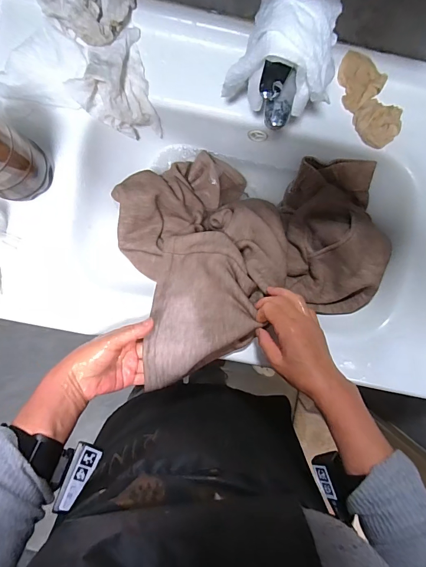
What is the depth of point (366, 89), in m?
0.482
